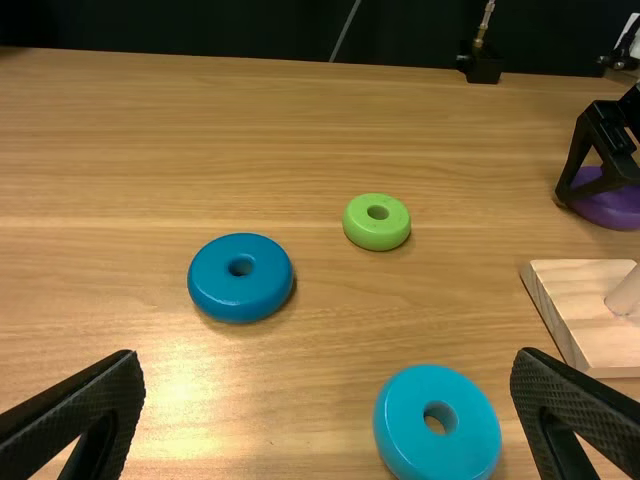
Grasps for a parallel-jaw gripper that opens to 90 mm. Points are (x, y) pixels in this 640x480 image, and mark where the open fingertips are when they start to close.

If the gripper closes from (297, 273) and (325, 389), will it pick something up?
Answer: No

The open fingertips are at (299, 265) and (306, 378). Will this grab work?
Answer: No

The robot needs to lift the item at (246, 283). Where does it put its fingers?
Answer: [[172, 292], [306, 275]]

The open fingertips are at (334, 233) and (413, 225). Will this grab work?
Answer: Yes

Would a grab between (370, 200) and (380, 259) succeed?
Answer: Yes

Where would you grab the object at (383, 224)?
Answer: [[330, 218], [421, 237]]

